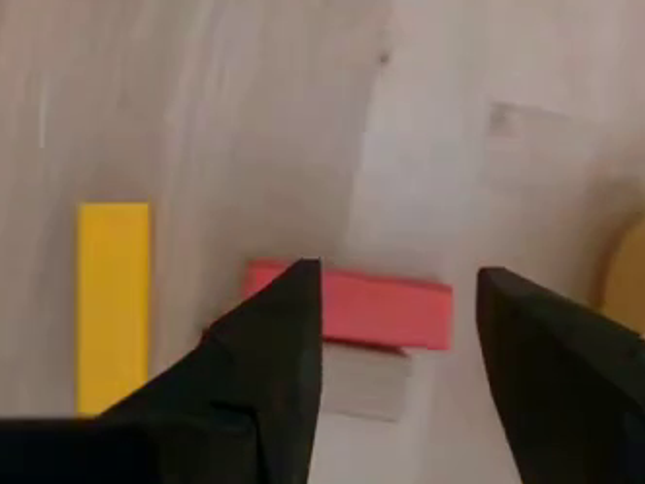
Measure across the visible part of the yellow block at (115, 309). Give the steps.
Actual size ≈ 2.5 cm
Endpoints: (74, 309), (148, 309)
Size in the image = 148 - 74 = 74 px
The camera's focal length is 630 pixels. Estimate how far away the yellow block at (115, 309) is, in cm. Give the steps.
Distance = focal length · actual size / size in the image = 630 · 2.5 / 74 = 21.3 cm
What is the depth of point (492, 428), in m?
0.246
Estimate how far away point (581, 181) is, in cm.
25.3
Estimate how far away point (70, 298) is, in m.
0.228
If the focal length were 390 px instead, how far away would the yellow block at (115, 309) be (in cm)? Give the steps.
Distance = focal length · actual size / size in the image = 390 · 2.5 / 74 = 13.2 cm
